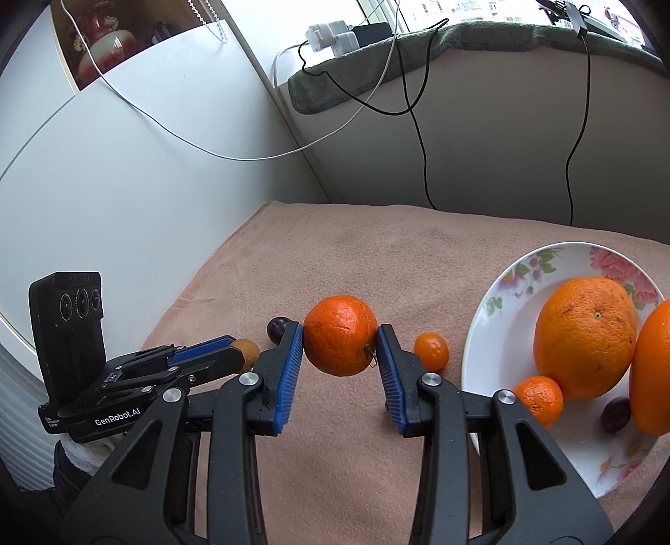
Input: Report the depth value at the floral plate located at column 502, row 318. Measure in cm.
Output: 14.0 centimeters
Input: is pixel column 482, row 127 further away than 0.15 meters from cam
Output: yes
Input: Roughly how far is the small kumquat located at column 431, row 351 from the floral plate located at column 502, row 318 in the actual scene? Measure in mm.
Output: 53 millimeters
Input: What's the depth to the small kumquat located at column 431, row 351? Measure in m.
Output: 0.152 meters
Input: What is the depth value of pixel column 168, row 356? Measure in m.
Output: 0.166 meters
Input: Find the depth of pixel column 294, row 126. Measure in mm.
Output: 468 millimeters
